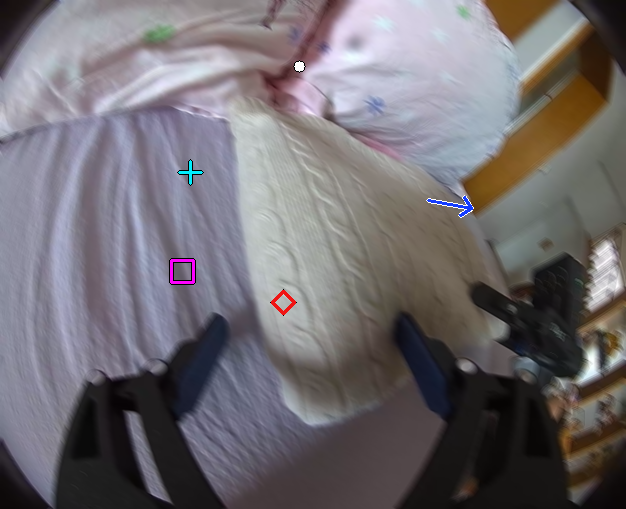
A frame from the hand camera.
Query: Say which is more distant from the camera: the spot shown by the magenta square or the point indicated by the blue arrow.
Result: The point indicated by the blue arrow sits farther back.
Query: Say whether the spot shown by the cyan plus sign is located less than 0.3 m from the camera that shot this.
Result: Yes.
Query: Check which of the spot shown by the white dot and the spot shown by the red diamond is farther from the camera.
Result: The spot shown by the white dot is the more distant one.
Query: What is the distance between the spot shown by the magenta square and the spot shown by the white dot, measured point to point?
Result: ~0.248 m
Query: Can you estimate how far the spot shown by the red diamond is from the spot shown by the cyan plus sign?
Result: About 0.112 m.
